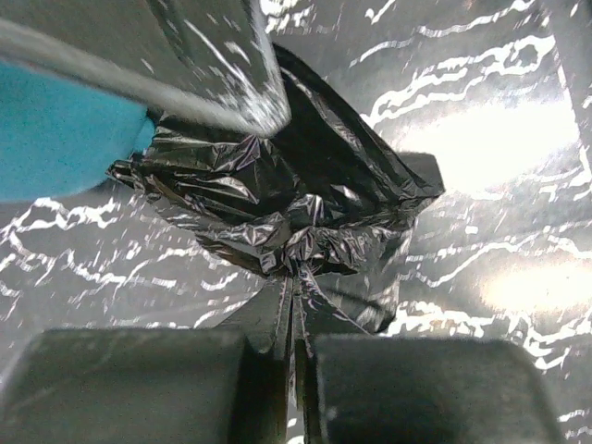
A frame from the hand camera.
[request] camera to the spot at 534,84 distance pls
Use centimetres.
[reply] ~27.7 cm.
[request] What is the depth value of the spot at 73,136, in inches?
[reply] ~10.6 in.
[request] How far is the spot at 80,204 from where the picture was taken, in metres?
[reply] ~0.396 m.
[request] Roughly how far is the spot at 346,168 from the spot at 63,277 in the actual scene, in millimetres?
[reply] ~390 mm.
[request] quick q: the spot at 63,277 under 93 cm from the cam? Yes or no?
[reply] Yes.
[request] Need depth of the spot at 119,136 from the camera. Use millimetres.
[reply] ~313 mm.
